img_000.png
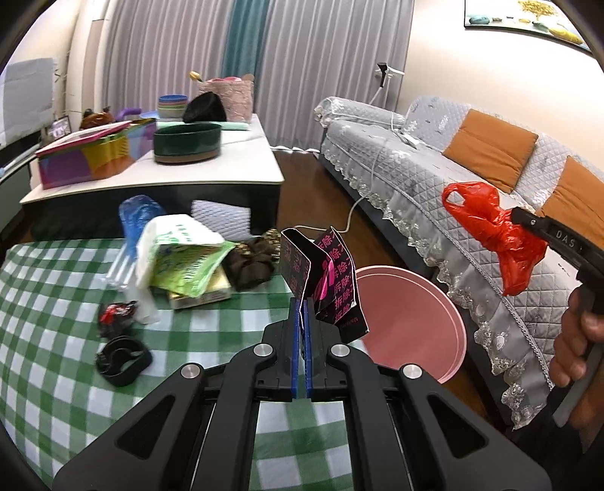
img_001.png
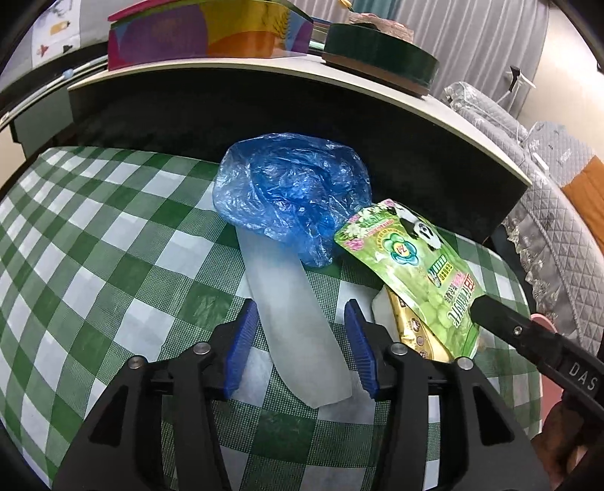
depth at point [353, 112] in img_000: 1.502 metres.
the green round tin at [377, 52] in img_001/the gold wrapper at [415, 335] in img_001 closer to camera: The gold wrapper.
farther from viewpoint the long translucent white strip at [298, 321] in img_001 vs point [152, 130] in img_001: Point [152, 130] in img_001.
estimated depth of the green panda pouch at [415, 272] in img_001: 0.130 metres.
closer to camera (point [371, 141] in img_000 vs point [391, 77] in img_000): Point [371, 141] in img_000.
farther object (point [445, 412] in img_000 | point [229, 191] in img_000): Point [229, 191] in img_000.
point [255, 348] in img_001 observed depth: 0.114 metres.
